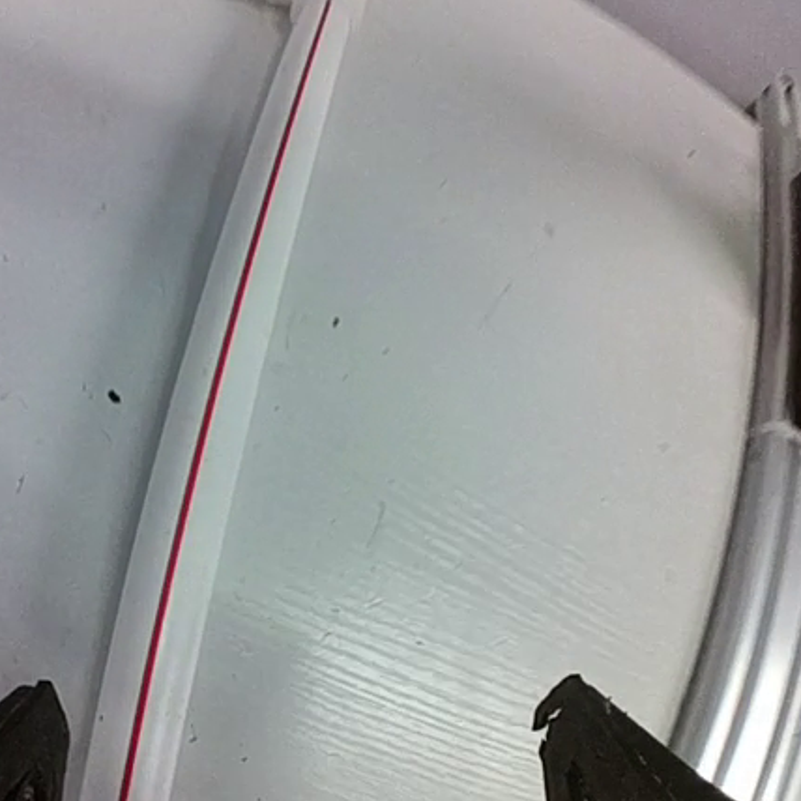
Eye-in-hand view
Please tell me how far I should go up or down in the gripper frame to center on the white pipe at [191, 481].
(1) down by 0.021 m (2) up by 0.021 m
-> 1
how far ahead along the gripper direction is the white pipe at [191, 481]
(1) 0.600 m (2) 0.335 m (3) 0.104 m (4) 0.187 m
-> 3
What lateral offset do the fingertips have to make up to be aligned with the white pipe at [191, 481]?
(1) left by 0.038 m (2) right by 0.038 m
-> 1
